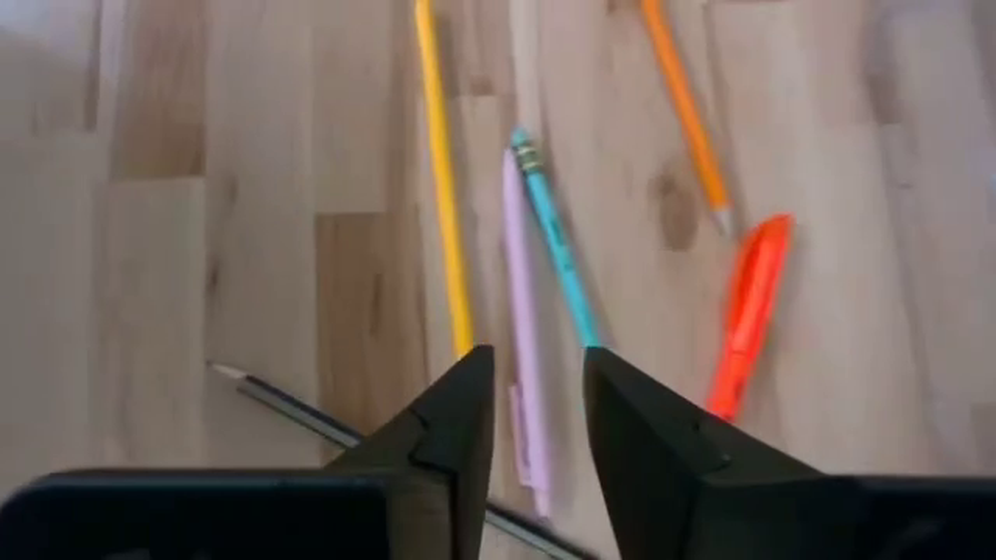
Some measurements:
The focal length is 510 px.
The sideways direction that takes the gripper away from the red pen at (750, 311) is left.
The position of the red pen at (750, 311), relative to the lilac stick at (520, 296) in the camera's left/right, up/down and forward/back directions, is 92mm to the right, 6mm down and 3mm back.
